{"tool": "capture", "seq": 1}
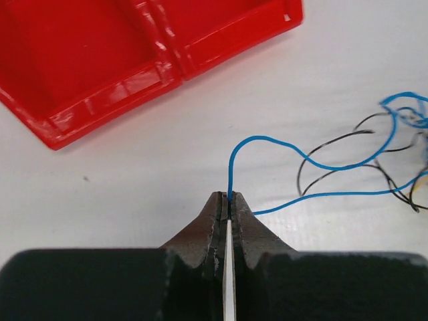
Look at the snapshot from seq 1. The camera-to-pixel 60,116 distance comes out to 23 cm.
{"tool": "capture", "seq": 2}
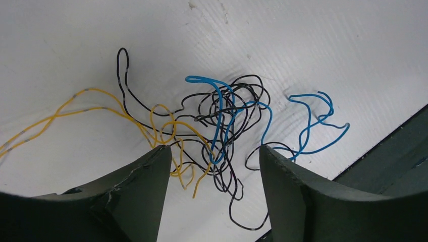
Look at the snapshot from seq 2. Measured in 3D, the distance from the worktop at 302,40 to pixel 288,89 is 4 cm.
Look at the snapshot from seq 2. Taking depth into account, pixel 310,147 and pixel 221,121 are 10 cm apart.
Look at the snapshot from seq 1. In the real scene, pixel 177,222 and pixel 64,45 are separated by 20 cm, point to point.
